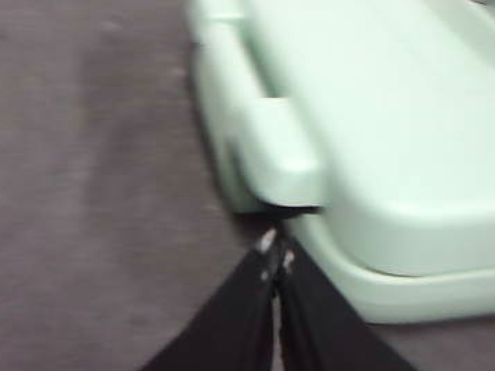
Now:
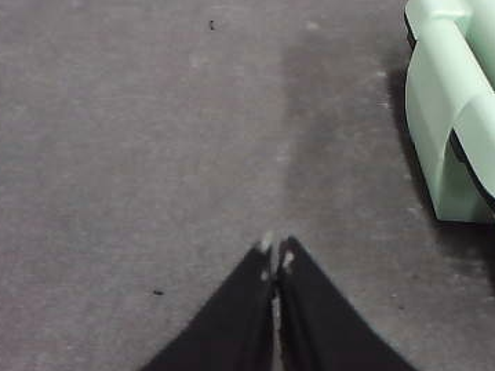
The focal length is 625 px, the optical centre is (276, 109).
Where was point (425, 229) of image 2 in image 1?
[224, 224]
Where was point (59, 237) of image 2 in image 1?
out of view
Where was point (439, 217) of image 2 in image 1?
[235, 210]
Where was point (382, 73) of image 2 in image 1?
[182, 71]
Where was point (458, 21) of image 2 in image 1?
[234, 23]
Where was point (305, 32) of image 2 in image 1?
[102, 33]
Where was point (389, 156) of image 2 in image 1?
[188, 155]
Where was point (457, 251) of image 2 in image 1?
[254, 241]
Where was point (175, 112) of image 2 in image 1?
out of view
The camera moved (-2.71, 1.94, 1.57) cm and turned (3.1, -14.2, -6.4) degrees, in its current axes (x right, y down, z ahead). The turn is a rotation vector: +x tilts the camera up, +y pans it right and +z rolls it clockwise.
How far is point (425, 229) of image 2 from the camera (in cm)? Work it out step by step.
Same point in image 1: (224, 224)
Lens distortion: small
With the camera's turn undone = (224, 224) rotated by (-3.1, 14.2, 6.4) degrees = (365, 263)
Shift in x = 365 - 425 = -60 px
Pixels from centre = 365 - 276 = 89 px
Depth = (focal length * move right - pixels from centre * move ahead) / shift = (625 * (-2.71) - 89 * 1.57) / (-60) = (-1693.75 - 139.73) / (-60) = -1833.48 / (-60) = 30.6 cm
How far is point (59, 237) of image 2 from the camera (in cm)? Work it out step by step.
Same point in image 1: out of view, so can't triangulate
Depth by eye ~ 27.5 cm
